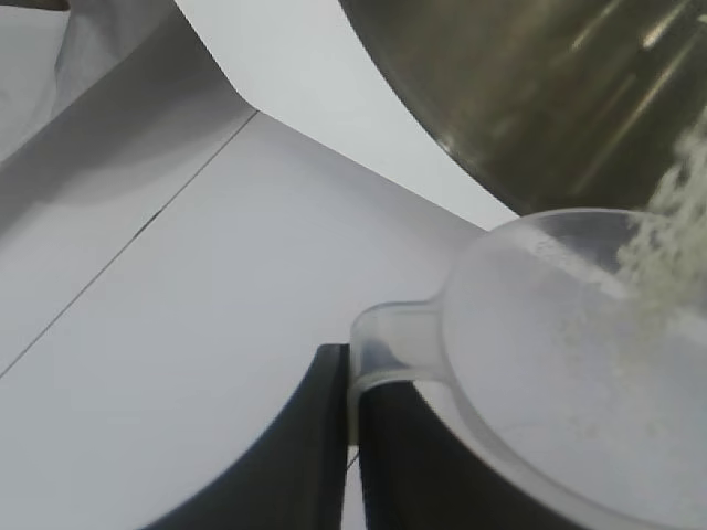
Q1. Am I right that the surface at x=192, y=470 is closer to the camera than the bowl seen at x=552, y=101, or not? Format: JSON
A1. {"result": false}

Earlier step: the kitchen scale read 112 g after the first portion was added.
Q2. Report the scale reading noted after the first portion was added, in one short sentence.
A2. The scale read 112 g.

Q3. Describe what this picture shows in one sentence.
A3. A black gripper holds a clear scoop by its handle, with pale grains falling or piled at the right, beside a shiny metal container on a white surface.

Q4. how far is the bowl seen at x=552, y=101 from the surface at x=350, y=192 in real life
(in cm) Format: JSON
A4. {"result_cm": 48.0}

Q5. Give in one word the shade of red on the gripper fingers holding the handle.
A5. Black

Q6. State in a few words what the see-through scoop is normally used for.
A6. Scooping and pouring dry food

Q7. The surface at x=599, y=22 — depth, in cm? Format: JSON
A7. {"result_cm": 20.8}

